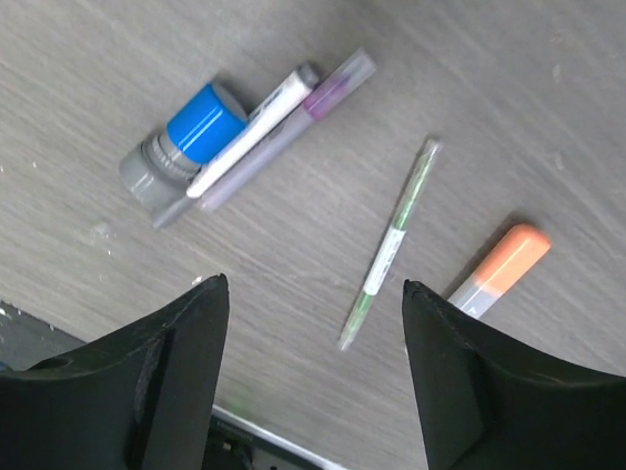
farther from camera (pixel x=585, y=225 vs pixel x=352, y=30) ... pixel x=585, y=225
pixel x=213, y=201 z distance from camera ... 23.9 centimetres
pixel x=534, y=341 depth from viewpoint ... 30.3 centimetres
